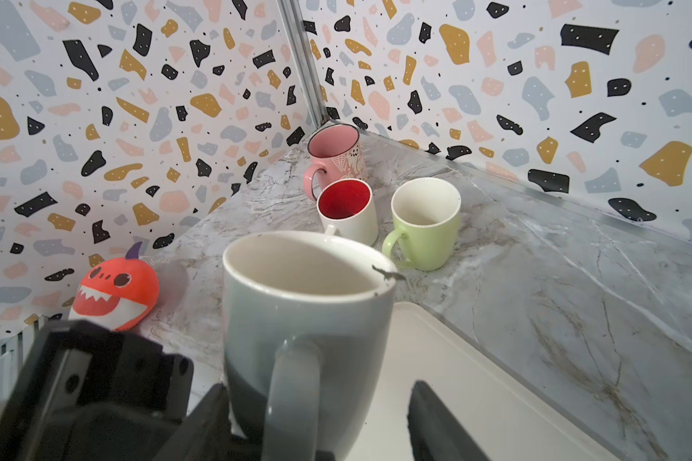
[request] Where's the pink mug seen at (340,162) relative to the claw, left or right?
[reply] Hmm, right.
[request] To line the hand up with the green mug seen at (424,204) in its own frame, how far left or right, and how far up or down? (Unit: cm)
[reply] Shift 13.9cm to the right and 7.5cm down.
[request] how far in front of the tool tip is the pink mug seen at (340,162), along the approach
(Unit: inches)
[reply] I'd say 15.8in.
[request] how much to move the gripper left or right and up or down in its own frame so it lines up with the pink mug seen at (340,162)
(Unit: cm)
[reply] You'd move 2.8cm to the right and 4.4cm down.
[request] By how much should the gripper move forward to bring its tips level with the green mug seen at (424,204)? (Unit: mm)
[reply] 322mm ahead.
